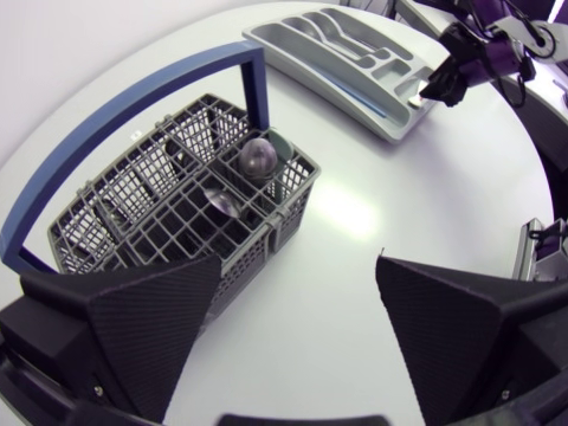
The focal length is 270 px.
> How far away does the surface at (207, 237) sit from the point where this was shot?
around 19.3cm
> is the surface at (475, 212) closer than 70cm to the camera
yes
> Can you tell how far the surface at (101, 342) is from the camera?
around 4.1cm
> What is the depth value of the surface at (186, 189)?
around 20.3cm
> What's the distance to the surface at (322, 402) from the camera position?
around 23.5cm
